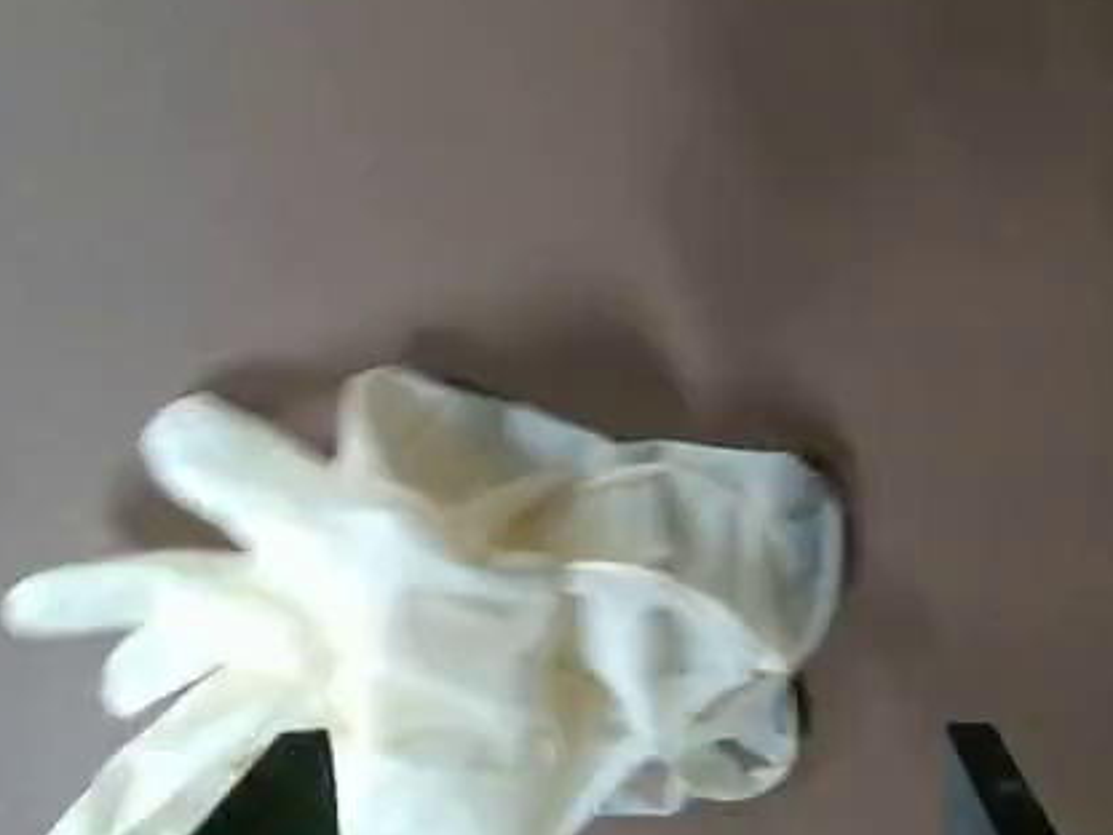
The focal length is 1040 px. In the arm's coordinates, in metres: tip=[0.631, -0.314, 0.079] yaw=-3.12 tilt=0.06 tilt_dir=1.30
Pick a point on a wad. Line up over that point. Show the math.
Wad: pixel (464, 640)
Spot straight below the gripper: (662, 631)
Offset right in the image ≈ -0.037 m
Offset up in the image ≈ 0.000 m
Image right, in the arm's axes = (cos(yaw), sin(yaw)) = (cos(-3.12), sin(-3.12)) = (-1.000, -0.022)
Image up, in the arm's axes = (-sin(yaw), cos(yaw)) = (0.022, -1.000)
Move = offset right · image right + offset up · image up = -0.037 · (-1.000, -0.022) + 0.000 · (0.022, -1.000) = (0.037, 0.001) m
Target = tip + move = (0.631, -0.314) + (0.037, 0.001) = (0.668, -0.313) m
Length of the move = √(0.037² + 0.001²) = 0.037 m
Lined up before moving (within 0.02 m)? 0.037 ≥ 0.02, so no
